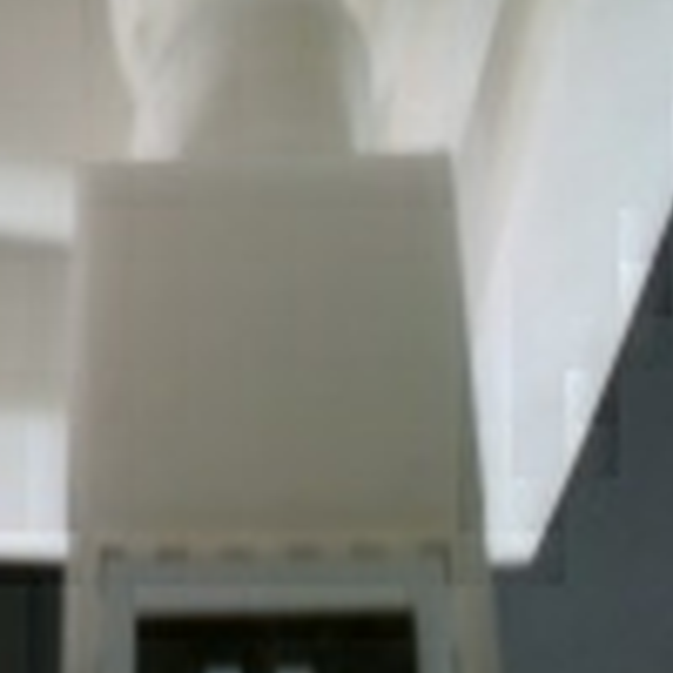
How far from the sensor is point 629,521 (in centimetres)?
22.6

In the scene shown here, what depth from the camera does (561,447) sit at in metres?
0.160

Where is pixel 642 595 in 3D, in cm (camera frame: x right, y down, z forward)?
(6.5, 3.2, 24.0)

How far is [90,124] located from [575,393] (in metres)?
0.071

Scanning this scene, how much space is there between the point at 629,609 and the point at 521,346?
0.105 metres

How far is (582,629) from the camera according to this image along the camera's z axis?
0.244 metres

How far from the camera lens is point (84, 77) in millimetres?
130

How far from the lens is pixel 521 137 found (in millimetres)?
132

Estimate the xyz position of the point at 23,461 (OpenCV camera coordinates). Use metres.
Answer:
(-0.045, 0.010, 0.148)

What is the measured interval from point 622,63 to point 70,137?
65mm

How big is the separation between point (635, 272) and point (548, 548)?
0.290ft

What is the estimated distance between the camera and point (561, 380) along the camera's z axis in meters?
0.153

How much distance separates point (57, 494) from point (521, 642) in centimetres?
12.6

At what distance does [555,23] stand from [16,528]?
0.085 metres

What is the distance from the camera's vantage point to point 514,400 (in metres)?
0.154

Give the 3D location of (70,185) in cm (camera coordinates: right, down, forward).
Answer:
(-3.2, -1.0, 12.5)

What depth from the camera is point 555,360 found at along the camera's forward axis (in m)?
0.151

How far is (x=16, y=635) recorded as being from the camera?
0.730ft
